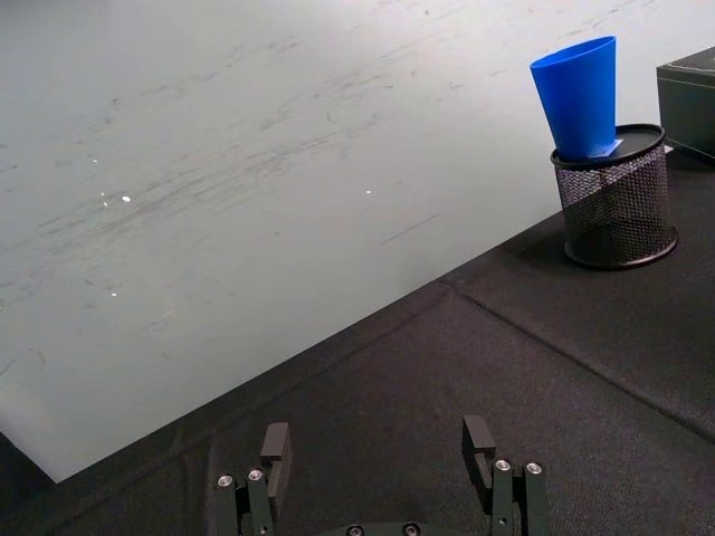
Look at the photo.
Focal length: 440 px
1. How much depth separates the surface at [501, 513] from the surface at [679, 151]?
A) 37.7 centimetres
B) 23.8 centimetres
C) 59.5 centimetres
A
